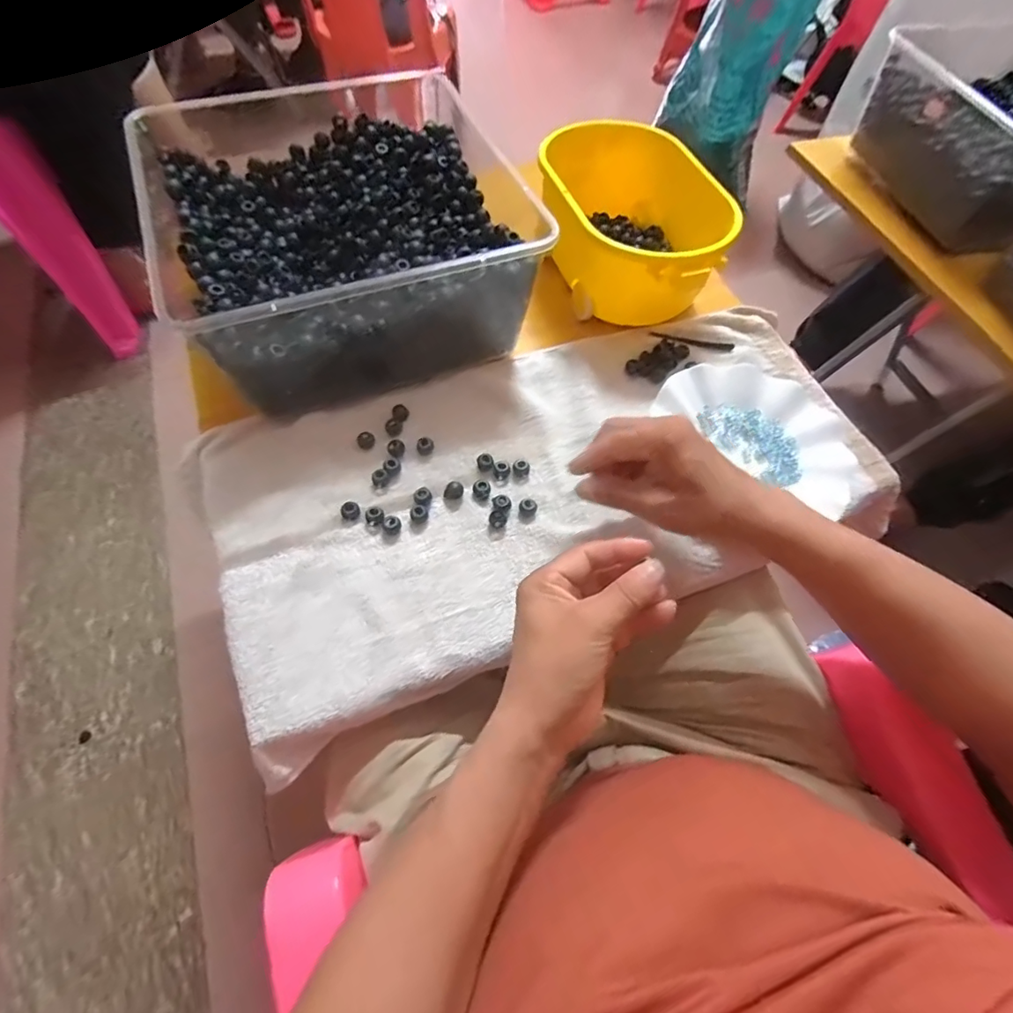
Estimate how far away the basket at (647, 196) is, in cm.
55.8
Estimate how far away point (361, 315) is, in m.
0.417
